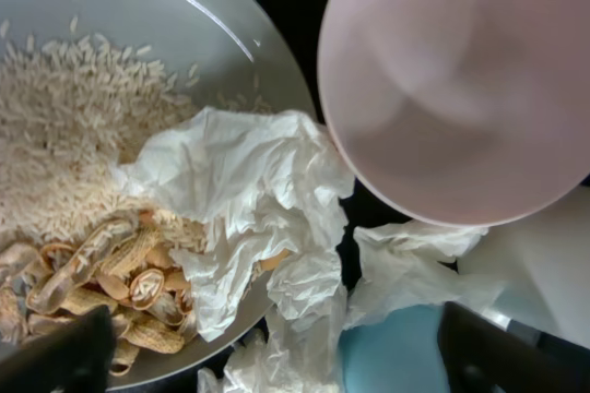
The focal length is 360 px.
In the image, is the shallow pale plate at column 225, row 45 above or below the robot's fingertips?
The shallow pale plate at column 225, row 45 appears above the robot's fingertips in the image.
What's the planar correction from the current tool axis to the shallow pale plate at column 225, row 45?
The sideways and vertical offset from the gripper's axis to the shallow pale plate at column 225, row 45 is 2 cm to the left and 6 cm up.
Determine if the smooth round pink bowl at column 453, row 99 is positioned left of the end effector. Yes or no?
No
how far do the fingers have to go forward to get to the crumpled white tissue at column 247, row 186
It's 5 cm.
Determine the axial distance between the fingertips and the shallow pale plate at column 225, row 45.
About 8 cm.
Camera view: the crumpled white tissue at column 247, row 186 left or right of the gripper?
Left for the crumpled white tissue at column 247, row 186.
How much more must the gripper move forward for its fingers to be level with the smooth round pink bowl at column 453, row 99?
Close to 11 cm.
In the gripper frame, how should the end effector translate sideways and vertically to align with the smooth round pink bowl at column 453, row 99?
You'd move 9 cm to the right and 4 cm up.
